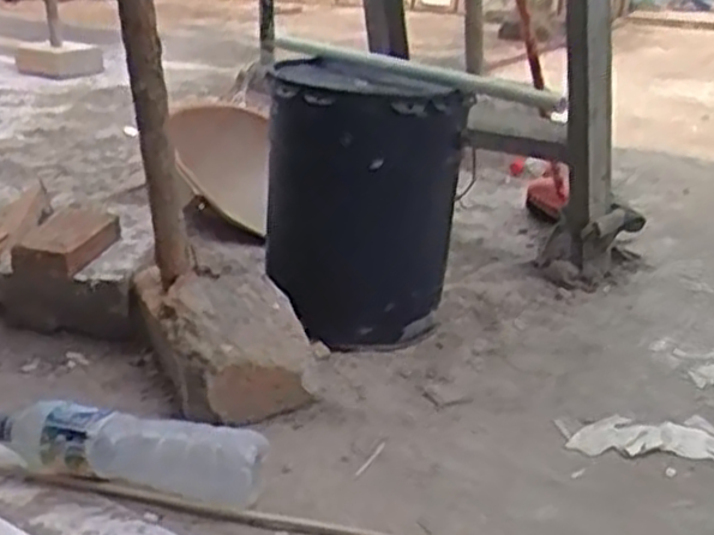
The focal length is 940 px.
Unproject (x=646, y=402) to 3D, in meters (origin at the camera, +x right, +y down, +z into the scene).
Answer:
(0.399, 0.187, 1.317)

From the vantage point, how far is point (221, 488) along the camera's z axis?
3.252 feet

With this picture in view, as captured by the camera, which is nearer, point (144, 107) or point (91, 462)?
point (91, 462)

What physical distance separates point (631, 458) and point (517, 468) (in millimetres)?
151

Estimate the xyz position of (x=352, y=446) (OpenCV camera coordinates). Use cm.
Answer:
(-0.6, 21.5, 112.5)

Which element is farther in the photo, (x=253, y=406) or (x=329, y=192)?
(x=329, y=192)

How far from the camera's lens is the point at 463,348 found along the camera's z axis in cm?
140.3

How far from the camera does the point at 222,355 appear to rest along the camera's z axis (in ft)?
3.63

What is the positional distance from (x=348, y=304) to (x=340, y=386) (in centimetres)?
13.2

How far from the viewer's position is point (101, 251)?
4.644 ft

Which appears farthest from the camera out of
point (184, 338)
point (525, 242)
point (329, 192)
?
point (525, 242)

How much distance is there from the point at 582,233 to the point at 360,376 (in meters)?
0.60

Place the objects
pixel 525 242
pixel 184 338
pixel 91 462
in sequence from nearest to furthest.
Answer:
1. pixel 91 462
2. pixel 184 338
3. pixel 525 242

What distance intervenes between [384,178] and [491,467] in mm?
414

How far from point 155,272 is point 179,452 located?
0.40 meters

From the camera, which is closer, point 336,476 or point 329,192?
point 336,476

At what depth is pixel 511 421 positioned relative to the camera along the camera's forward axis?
114.7 centimetres

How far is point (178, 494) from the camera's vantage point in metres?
1.00

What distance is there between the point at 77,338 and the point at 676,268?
1.03m

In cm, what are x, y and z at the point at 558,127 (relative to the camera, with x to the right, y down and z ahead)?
(35.3, -24.5, 166.6)

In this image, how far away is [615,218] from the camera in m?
1.56

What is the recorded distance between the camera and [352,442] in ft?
3.72

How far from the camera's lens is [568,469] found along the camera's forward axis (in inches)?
42.24
